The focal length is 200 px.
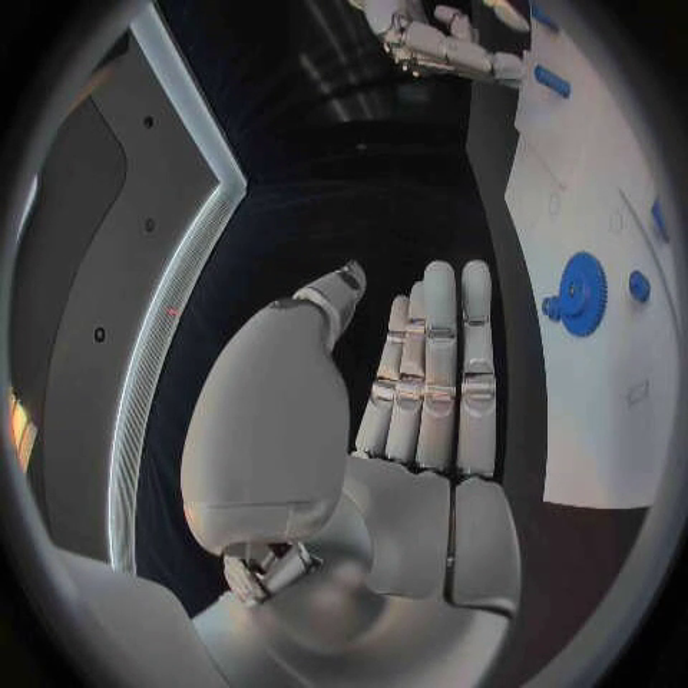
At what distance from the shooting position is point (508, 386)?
0.849 ft

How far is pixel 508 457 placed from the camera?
0.218 m

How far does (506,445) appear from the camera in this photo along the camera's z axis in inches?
9.02

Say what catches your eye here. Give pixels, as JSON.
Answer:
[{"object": "white plate", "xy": [602, 416]}]
